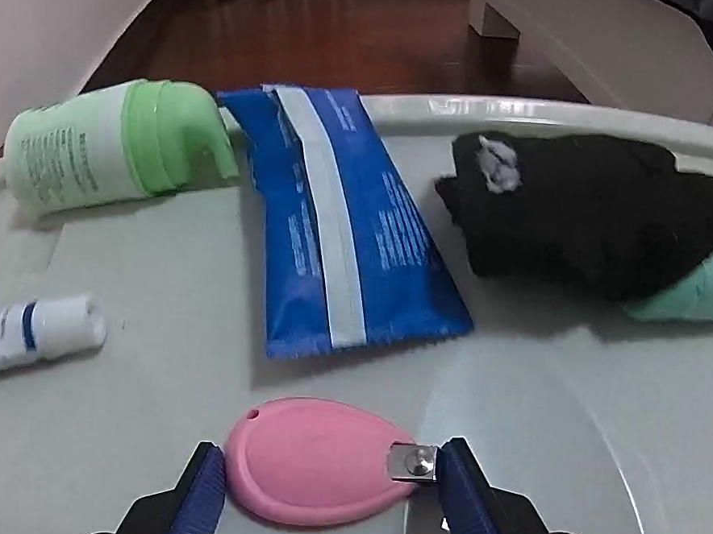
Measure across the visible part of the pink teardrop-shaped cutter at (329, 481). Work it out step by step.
Physical span: about 3.2 cm
Edge pixels: (329, 400), (329, 527)
Span in the image = 527 - 400 = 127 px
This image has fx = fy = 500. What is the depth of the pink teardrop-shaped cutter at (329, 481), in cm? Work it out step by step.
Depth = focal length * physical span / span in the image = 500 * 3.2 / 127 = 12.6 cm
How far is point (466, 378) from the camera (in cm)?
13.6
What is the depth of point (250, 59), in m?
1.119
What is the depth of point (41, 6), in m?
0.662
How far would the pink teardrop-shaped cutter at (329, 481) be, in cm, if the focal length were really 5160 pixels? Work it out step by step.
Depth = focal length * physical span / span in the image = 5160 * 3.2 / 127 = 130.0 cm
